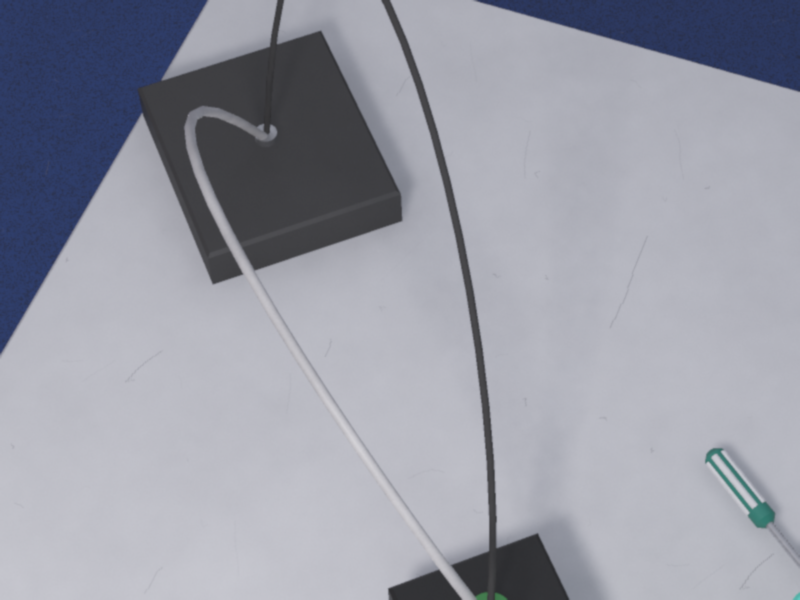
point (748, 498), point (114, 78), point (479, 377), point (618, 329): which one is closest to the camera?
point (479, 377)

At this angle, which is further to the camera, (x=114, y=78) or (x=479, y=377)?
(x=114, y=78)

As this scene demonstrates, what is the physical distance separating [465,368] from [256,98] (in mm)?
205

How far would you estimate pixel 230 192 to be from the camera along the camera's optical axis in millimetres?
1174

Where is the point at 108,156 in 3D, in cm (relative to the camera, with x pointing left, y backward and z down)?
(28.5, -206.4, -14.0)

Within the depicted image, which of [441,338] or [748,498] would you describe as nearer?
[748,498]

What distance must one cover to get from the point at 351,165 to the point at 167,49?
994 millimetres

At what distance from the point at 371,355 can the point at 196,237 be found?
0.394 feet

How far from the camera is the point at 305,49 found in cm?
122.9

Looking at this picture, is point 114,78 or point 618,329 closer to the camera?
point 618,329

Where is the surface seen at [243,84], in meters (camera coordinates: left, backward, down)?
(0.090, -1.216, -0.124)

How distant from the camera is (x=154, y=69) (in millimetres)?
2123

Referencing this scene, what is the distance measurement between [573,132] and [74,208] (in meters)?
0.904

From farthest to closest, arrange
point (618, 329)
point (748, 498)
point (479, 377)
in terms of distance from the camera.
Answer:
1. point (618, 329)
2. point (748, 498)
3. point (479, 377)

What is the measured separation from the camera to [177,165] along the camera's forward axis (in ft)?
3.888

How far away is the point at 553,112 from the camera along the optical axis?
1.236 m

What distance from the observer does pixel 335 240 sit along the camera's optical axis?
3.884ft

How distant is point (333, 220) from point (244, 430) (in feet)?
0.427

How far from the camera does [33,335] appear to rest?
1.161 meters

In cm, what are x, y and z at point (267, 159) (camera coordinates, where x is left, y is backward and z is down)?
(7.4, -118.6, -7.9)

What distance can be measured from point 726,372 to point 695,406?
2.8cm

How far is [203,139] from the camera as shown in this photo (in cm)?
119.5

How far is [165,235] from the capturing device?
1.195 meters
